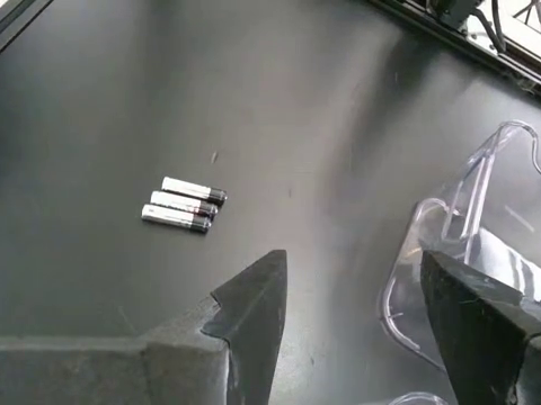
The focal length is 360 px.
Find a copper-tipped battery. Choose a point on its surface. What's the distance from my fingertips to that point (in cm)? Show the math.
Where the fingertips would meet: at (353, 265), depth ≈ 10.9 cm
Copper-tipped battery: at (169, 200), depth ≈ 25.1 cm
Forward = object depth - fingertip depth = 25.1 - 10.9 = 14.2 cm
Right of the fingertips ≈ -11.4 cm
Down from the fingertips ≈ -2.1 cm
Straight-line distance = √(forward² + right² + down²) = √(14.2² + (-11.4)² + (-2.1)²) = 18.3 cm
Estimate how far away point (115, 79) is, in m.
0.28
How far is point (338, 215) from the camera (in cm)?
30.5
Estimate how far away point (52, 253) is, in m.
0.22
